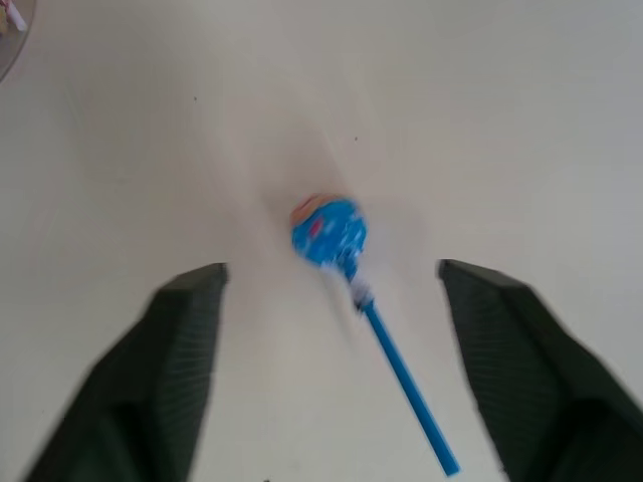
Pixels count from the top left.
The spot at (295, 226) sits 138 millimetres from the camera.
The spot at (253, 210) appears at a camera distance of 144 millimetres.
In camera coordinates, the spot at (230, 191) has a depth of 145 millimetres.
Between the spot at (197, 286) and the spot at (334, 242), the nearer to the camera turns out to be the spot at (197, 286).
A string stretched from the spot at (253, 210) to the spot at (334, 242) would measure 33 millimetres.
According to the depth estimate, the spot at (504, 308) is 73 millimetres from the camera.
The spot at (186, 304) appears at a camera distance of 75 millimetres.
